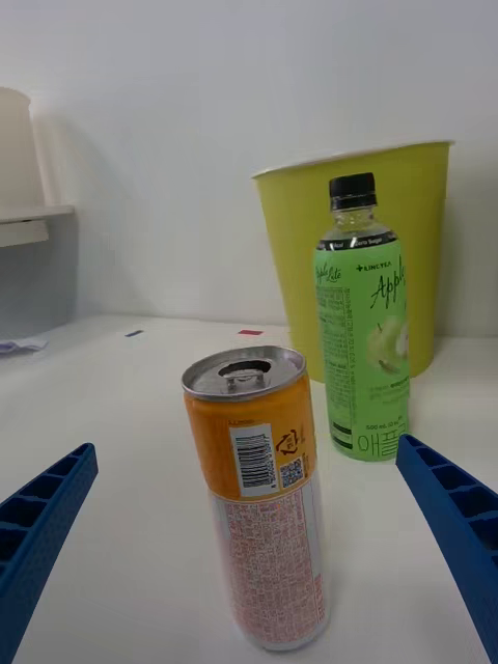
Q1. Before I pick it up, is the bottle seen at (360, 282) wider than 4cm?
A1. Yes.

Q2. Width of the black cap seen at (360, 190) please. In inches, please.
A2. roughly 0.8in

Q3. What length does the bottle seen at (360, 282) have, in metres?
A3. 0.204m or so.

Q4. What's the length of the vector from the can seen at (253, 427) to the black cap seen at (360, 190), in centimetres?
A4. Roughly 18.7cm in a straight line.

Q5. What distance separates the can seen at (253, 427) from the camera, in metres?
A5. I'd say 0.147m.

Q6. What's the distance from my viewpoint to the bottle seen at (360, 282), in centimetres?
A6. It's about 26.3cm away.

